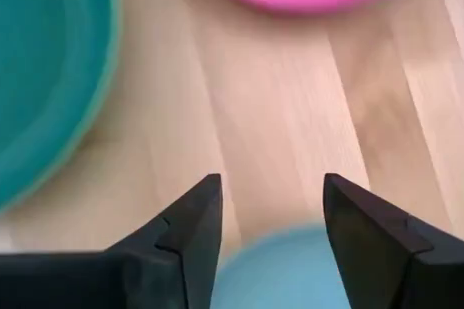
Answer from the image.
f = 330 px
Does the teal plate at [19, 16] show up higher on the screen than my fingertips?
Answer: yes
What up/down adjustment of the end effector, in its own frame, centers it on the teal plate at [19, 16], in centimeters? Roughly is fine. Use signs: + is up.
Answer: 6
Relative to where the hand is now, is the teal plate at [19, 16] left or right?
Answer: left
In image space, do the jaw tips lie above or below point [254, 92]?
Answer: below
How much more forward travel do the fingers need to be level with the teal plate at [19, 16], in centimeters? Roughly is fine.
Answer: 13
